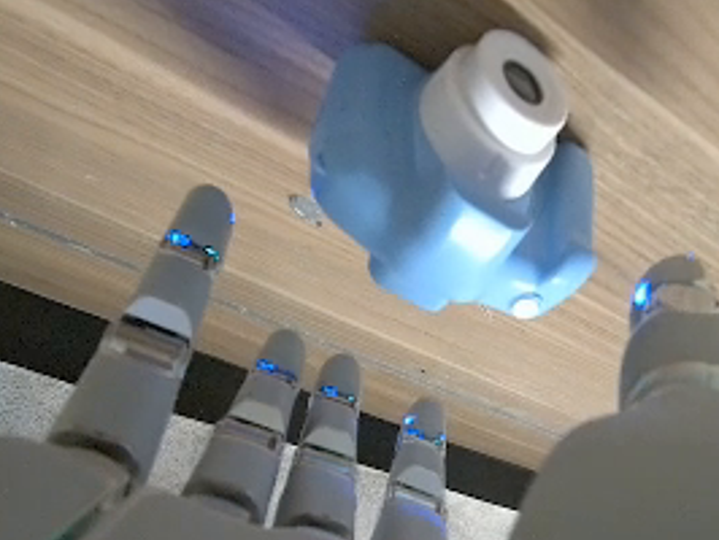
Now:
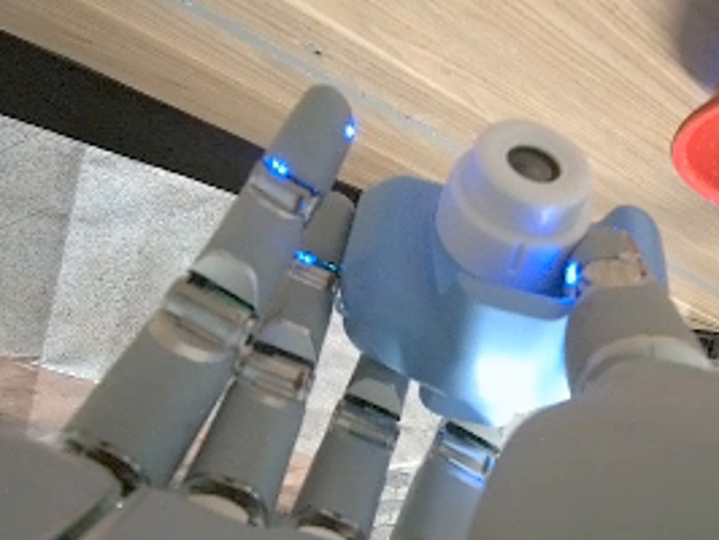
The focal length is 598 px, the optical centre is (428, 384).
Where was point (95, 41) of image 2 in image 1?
[237, 349]
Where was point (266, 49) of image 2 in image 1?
[380, 364]
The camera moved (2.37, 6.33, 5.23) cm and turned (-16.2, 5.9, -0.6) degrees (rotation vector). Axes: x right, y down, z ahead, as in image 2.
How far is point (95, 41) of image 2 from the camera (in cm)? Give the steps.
Same point in image 1: (237, 349)
Lens distortion: small, but non-square pixels can throw off triangulation
Depth ≈ 50.1 cm
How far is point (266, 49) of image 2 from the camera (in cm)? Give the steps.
Same point in image 1: (380, 364)
Lens distortion: small, but non-square pixels can throw off triangulation
Depth ≈ 42.8 cm
